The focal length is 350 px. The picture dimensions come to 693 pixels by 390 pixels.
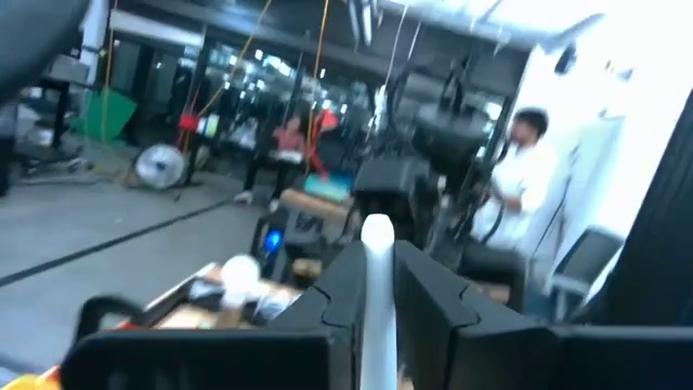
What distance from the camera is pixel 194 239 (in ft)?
9.825

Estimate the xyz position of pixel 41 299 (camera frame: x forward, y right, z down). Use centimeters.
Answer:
(176.6, -156.3, 51.5)

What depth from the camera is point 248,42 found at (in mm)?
4473

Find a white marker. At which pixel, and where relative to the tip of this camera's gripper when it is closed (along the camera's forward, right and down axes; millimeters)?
(376, 284), offset (-13, -3, 5)

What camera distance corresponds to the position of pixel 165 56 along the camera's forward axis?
4.393 meters

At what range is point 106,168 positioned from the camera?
12.496 feet

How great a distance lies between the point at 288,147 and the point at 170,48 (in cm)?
208.1

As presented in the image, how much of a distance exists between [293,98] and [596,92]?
3.465 metres

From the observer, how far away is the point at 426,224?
264 millimetres

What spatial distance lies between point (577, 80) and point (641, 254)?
4186 mm

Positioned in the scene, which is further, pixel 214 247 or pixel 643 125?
pixel 643 125

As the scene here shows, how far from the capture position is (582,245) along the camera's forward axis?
7.456ft

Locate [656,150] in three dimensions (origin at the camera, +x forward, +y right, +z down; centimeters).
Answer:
(308.9, 274.3, -43.0)

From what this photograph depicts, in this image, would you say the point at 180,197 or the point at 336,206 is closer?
the point at 336,206

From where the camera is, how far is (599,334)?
35mm

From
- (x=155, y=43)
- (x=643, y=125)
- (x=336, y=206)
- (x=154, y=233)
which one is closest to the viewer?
(x=336, y=206)

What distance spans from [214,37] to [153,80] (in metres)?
0.956

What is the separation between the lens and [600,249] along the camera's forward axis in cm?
218.1
